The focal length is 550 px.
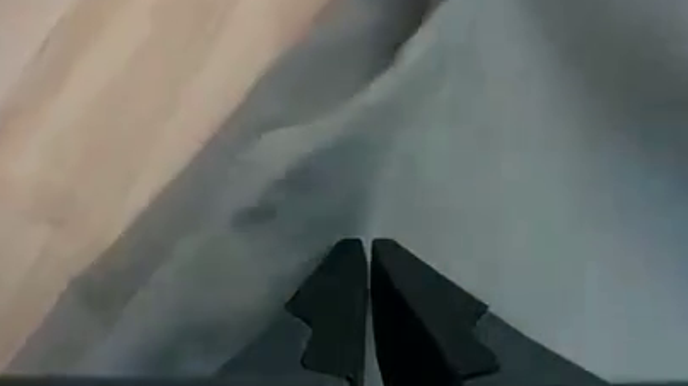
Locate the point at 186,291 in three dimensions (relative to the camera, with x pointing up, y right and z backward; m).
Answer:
(-0.022, -0.035, -0.122)

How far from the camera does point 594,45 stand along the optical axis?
152 mm

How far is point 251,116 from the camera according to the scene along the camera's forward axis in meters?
0.140

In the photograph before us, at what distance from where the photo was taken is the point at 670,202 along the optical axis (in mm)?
142

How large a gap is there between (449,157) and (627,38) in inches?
2.43

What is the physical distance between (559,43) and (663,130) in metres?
0.035

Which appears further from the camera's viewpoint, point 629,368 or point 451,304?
point 629,368

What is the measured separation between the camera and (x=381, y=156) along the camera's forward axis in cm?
13.4

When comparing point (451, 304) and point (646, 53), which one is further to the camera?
point (646, 53)

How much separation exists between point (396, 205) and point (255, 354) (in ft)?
0.243

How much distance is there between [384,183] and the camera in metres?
0.132

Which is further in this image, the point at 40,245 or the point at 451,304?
the point at 40,245

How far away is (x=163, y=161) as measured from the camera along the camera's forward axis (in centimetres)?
14.0

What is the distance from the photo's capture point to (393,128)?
13.6 centimetres

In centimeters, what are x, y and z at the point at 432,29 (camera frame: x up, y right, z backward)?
(4.3, 2.3, -14.5)

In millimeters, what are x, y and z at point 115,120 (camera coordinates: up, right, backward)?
(19, -61, -144)

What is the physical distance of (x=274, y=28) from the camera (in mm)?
159

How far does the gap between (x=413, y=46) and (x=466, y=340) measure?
0.093m

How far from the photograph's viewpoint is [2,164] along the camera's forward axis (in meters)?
0.136

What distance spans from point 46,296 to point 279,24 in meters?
0.095

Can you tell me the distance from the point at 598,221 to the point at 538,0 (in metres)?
0.063
